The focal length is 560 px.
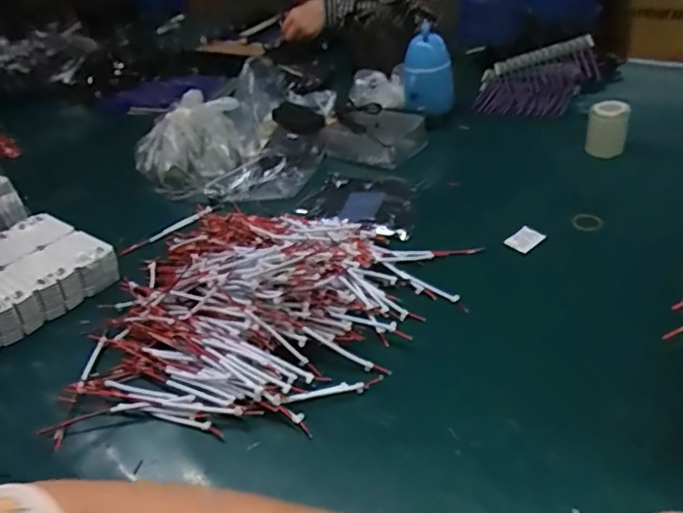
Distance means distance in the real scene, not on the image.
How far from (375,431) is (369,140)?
0.501 metres

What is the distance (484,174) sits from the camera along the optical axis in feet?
2.633

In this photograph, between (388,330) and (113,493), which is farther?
(388,330)

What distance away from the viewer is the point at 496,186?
776 millimetres

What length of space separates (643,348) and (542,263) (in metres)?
0.150

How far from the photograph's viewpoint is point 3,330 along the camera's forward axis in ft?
1.929

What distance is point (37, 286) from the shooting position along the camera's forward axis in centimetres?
61.4

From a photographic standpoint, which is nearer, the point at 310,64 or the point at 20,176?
the point at 20,176

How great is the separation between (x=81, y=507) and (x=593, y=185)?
0.681 meters

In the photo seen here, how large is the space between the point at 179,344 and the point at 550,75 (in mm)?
770

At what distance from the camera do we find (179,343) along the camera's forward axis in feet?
1.765

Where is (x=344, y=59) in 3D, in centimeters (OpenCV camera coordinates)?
(0.7, -35.4, 101.9)

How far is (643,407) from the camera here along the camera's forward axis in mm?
454

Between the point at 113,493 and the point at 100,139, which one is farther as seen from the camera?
the point at 100,139

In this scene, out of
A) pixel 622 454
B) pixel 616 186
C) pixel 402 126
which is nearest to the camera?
pixel 622 454

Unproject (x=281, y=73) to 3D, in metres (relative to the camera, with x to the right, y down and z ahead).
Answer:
(-0.120, -0.365, 1.136)

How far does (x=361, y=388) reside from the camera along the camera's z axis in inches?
19.52

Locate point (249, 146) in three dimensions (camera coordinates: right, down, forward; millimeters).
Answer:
(-147, -176, 904)

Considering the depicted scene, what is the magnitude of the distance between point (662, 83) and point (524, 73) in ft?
0.731

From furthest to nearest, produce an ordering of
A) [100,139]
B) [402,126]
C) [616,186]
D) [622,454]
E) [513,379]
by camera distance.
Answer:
1. [100,139]
2. [402,126]
3. [616,186]
4. [513,379]
5. [622,454]

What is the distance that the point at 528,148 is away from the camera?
2.806 ft

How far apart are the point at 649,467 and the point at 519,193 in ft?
1.354

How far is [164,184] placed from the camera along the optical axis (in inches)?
33.23
